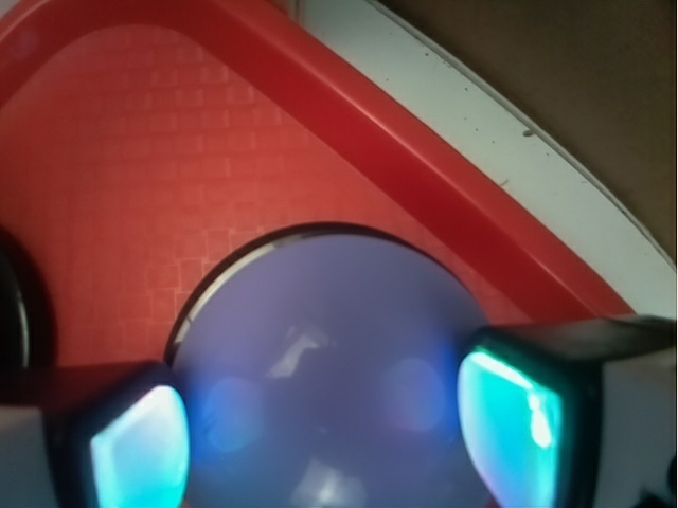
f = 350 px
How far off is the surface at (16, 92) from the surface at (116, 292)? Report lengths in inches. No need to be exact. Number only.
3
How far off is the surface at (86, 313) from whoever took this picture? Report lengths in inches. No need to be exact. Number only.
4
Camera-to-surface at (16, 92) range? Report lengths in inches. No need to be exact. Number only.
4
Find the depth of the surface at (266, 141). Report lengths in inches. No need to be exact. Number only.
4
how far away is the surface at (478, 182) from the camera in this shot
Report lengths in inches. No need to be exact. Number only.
4
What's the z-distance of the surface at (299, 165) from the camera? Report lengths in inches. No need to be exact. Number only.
4
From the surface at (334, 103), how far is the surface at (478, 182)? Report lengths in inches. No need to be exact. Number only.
2
